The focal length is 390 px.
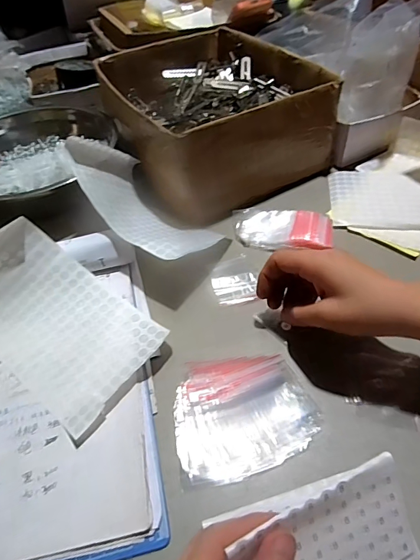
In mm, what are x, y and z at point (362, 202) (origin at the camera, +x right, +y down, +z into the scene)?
(206, -105, 526)

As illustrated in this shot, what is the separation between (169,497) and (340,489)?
0.425ft

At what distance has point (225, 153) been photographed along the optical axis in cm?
46.6

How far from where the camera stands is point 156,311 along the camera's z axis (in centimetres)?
42.2

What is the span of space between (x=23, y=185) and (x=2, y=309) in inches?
8.06

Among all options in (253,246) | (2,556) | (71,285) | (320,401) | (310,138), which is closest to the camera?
(2,556)

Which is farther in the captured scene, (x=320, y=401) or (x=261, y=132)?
(x=261, y=132)

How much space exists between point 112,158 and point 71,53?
1.528 ft

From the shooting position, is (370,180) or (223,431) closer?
(223,431)

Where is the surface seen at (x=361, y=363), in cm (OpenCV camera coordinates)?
(14.3, 7.9, 36.7)

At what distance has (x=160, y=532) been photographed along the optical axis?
11.09 inches

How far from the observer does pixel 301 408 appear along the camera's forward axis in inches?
13.15

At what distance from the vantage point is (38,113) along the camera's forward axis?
0.566m

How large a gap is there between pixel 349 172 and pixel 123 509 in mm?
504

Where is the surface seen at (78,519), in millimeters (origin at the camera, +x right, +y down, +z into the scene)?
(-97, 177, 287)

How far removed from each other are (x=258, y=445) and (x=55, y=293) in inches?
10.22

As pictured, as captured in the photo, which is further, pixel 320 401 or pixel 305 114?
pixel 305 114

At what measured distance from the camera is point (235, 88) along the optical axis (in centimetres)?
60.2

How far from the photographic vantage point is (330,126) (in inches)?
21.06

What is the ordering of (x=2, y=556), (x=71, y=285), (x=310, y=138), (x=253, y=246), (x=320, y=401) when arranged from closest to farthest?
(x=2, y=556) → (x=320, y=401) → (x=71, y=285) → (x=253, y=246) → (x=310, y=138)

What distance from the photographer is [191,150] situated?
44.1 cm

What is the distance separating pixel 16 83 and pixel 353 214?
24.67 inches

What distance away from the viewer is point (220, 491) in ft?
0.982
